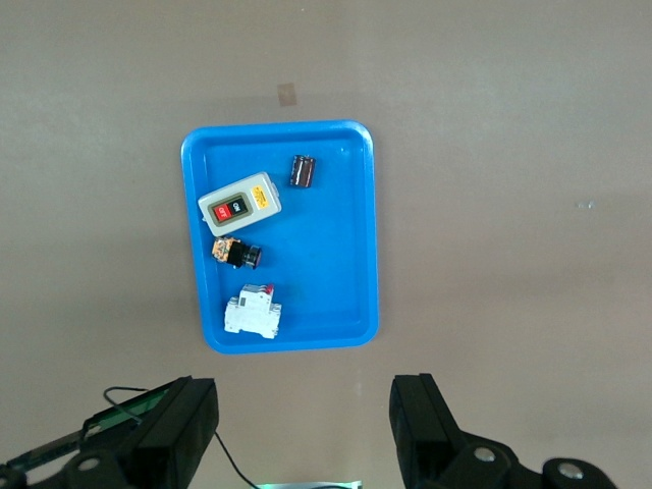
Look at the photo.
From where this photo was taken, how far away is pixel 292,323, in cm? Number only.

62.1

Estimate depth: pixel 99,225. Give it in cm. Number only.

58.1

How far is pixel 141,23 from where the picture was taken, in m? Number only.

0.527

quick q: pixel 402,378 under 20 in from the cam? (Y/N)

Y.

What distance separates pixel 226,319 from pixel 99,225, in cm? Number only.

23.5

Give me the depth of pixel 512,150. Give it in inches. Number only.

22.9

